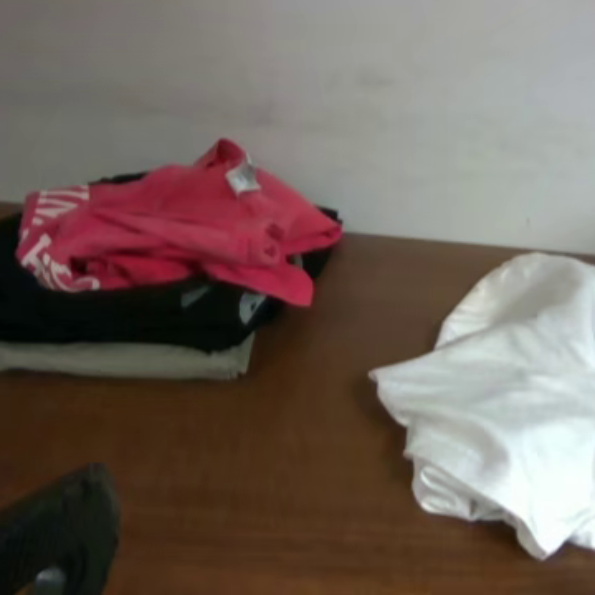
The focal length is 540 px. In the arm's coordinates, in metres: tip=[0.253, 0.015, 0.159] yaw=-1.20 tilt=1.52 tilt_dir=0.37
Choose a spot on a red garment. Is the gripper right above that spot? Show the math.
Red garment: pixel (164, 223)
Spot straight below the gripper: below the picture
Error right in the picture: about -0.157 m
Error up in the picture: about 0.312 m
Picture right, in the arm's axes = (cos(yaw), sin(yaw)) = (cos(-1.20), sin(-1.20)) = (0.362, -0.932)
Picture up, in the arm's axes = (-sin(yaw), cos(yaw)) = (0.932, 0.362)
Move = error right * picture right + error up * picture up = -0.157 * (0.362, -0.932) + 0.312 * (0.932, 0.362) = (0.234, 0.259) m
Target = tip + move = (0.253, 0.015) + (0.234, 0.259) = (0.487, 0.274) m
Length of the move = sqrt(0.234^2 + 0.259^2) = 0.349 m
Lined up (within 0.02 m)? 0.349 >= 0.02, so no
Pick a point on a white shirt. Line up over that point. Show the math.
White shirt: pixel (575, 412)
Spot straight below the gripper: below the picture
Error right in the picture: about 0.128 m
Error up in the picture: about 0.180 m
Picture right, in the arm's axes = (cos(yaw), sin(yaw)) = (cos(-1.20), sin(-1.20)) = (0.362, -0.932)
Picture up, in the arm's axes = (-sin(yaw), cos(yaw)) = (0.932, 0.362)
Move = error right * picture right + error up * picture up = 0.128 * (0.362, -0.932) + 0.180 * (0.932, 0.362) = (0.214, -0.054) m
Target = tip + move = (0.253, 0.015) + (0.214, -0.054) = (0.467, -0.039) m
Length of the move = sqrt(0.214^2 + (-0.054)^2) = 0.221 m
Lined up before the move (within 0.02 m)? 0.221 >= 0.02, so no
